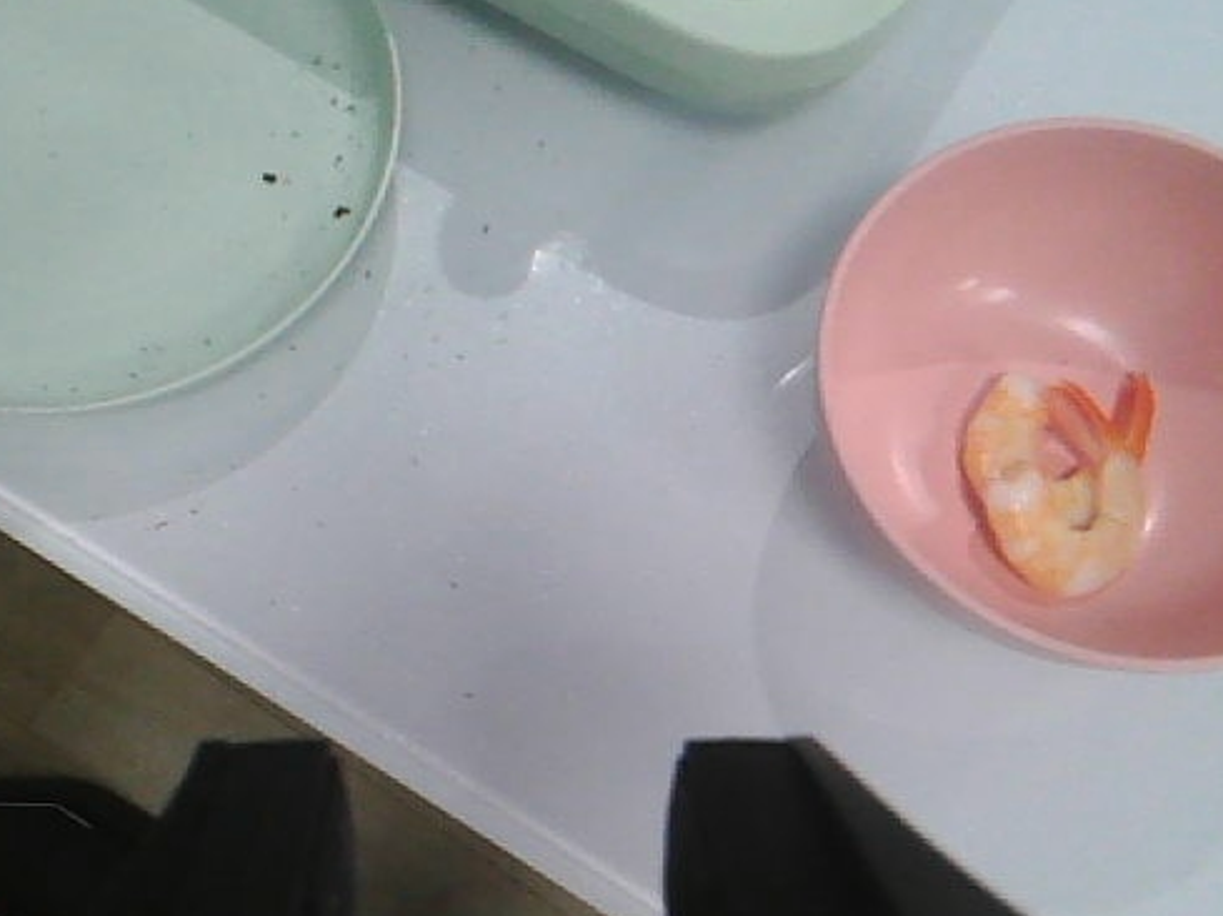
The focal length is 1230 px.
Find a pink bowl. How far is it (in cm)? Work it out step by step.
Location: (1096, 254)
Opposite edges: (1054, 123), (1054, 649)
Size in the image = 649 - 123 = 526 px
Physical size ≈ 12.7 cm
Depth = focal length × physical size / size in the image = 1230 × 12.7 / 526 = 29.7 cm
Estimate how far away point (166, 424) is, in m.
0.343
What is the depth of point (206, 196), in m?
0.360
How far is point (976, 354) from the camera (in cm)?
33.7
